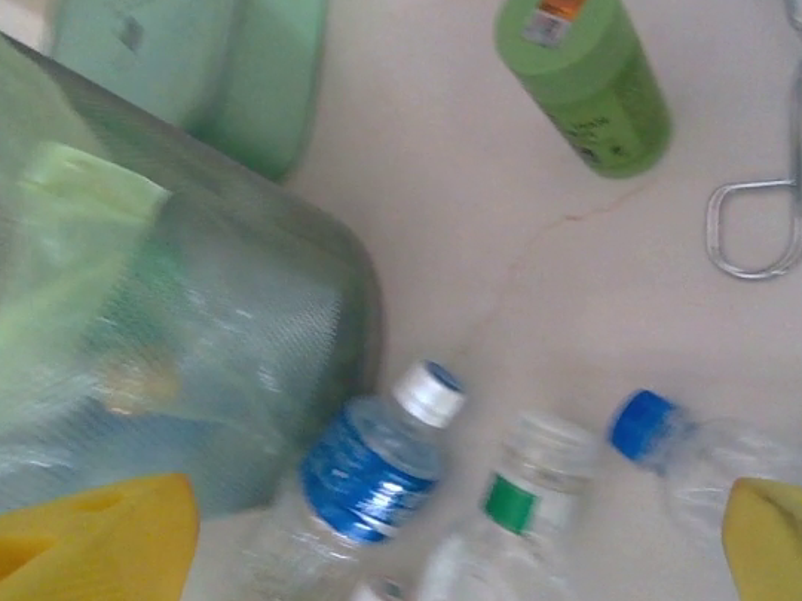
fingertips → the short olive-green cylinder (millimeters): 176
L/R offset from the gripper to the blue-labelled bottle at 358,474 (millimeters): left: 48
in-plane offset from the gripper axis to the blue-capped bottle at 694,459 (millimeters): right: 90, then down: 84
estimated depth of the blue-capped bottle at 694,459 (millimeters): 223
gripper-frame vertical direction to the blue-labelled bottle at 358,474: down
